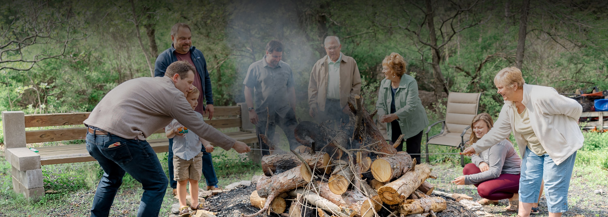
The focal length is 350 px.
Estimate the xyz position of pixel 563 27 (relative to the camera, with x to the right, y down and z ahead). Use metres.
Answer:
(5.53, -1.72, 7.46)

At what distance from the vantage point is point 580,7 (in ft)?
24.3

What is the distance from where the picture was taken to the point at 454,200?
3.46m

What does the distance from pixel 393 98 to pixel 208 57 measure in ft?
20.2

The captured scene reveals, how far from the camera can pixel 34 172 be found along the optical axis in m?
3.57

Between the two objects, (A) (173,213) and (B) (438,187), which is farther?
(B) (438,187)

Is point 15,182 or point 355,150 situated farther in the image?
point 15,182

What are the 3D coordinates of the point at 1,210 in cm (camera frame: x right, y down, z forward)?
(-292, 98, 338)

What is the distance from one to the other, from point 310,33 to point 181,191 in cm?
472

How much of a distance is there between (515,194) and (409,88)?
1395mm

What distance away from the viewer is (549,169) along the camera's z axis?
8.32 ft

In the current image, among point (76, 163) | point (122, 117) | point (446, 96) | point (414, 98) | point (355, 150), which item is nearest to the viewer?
point (122, 117)

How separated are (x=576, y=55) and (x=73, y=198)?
374 inches

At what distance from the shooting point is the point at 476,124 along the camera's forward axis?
3303 millimetres

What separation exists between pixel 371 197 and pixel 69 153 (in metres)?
3.41

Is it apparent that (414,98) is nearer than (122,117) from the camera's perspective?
No

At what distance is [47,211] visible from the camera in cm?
339

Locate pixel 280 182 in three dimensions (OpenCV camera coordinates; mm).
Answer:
(-186, 596, 2830)

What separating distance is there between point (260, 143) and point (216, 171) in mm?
939

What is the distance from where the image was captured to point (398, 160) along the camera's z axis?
297cm

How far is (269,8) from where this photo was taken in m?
6.79

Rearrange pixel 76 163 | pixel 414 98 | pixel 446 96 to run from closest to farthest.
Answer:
pixel 414 98, pixel 76 163, pixel 446 96

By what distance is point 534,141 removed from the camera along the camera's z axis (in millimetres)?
2605
